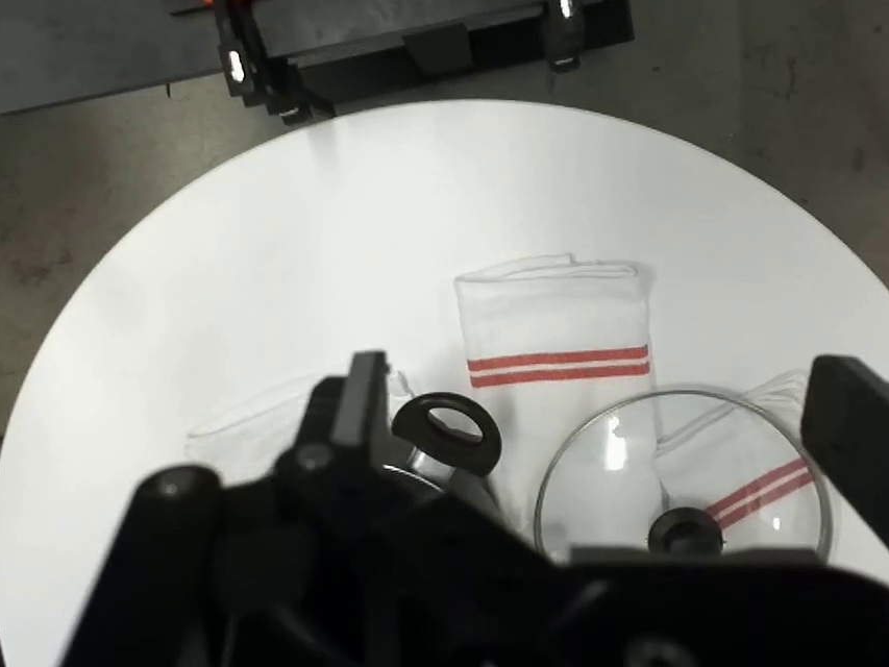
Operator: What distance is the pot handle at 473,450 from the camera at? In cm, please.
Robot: It's 57.0 centimeters away.
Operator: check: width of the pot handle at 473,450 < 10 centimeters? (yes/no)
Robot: yes
